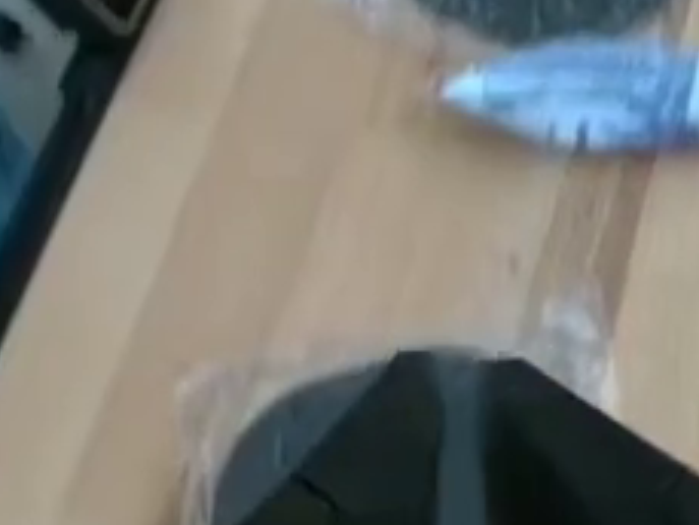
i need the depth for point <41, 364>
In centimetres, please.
~30.6 centimetres.
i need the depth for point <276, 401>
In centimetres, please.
~27.7 centimetres.
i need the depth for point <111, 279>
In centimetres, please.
~31.1 centimetres.
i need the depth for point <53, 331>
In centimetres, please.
~31.0 centimetres.
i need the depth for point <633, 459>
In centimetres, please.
~7.8 centimetres.
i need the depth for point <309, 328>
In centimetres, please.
~28.3 centimetres.
